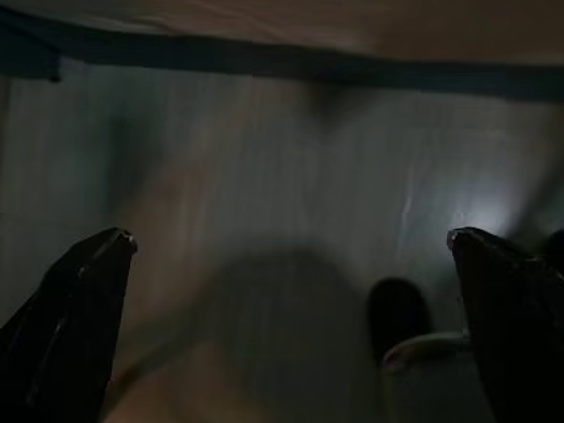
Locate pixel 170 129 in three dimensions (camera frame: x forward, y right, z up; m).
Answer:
(0.671, -0.142, 0.104)

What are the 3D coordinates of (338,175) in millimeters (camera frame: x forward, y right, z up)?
(644, 67, 43)

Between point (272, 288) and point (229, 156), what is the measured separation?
17.0 centimetres

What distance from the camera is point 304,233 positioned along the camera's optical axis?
65.1 centimetres

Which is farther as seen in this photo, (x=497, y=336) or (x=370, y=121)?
(x=370, y=121)

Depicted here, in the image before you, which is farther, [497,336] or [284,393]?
[284,393]

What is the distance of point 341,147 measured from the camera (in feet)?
2.111

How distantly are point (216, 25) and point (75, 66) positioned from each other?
0.371 m

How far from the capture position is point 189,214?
2.195ft

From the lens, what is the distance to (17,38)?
1.829 ft

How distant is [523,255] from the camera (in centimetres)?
9.3

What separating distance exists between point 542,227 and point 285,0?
16.93 inches

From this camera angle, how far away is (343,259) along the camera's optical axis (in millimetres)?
645

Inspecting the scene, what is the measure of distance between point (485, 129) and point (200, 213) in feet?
1.156

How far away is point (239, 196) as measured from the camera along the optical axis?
2.167 ft

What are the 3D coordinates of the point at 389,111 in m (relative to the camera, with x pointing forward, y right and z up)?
(0.635, 0.127, 0.119)

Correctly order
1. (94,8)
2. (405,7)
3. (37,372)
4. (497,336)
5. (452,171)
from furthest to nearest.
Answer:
(452,171), (94,8), (405,7), (497,336), (37,372)

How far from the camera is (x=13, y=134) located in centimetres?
70.2

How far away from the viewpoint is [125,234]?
105 mm

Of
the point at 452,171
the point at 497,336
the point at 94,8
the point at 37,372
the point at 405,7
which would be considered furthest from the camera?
the point at 452,171

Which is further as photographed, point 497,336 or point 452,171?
point 452,171

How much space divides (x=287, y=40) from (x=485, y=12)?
0.484ft

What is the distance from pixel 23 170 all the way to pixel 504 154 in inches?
23.89
